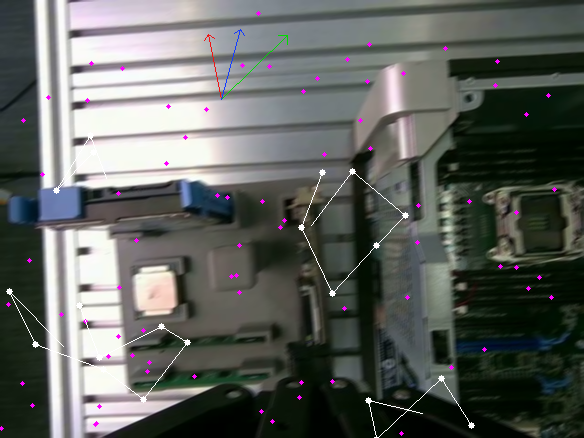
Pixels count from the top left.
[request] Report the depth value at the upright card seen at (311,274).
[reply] I'd estimate 30.0 cm.
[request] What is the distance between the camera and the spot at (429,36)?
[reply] 37.7 cm.
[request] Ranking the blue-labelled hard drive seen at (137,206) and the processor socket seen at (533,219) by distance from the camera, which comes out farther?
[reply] That would be the processor socket.
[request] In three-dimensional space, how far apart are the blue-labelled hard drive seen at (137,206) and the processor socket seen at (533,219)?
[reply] Estimated: 35.8 cm.
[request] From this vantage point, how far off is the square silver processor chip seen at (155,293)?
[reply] 36.2 cm or so.
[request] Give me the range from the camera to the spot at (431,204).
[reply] I'd say 22.4 cm.
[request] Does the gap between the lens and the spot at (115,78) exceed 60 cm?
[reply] no
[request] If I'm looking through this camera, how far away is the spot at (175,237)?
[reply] About 37.7 cm from the camera.
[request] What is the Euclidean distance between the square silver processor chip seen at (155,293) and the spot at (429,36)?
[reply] Looks like 39.2 cm.
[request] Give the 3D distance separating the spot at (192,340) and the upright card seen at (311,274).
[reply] About 15.6 cm, straight-line.
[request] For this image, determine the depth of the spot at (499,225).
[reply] 34.9 cm, roughly.
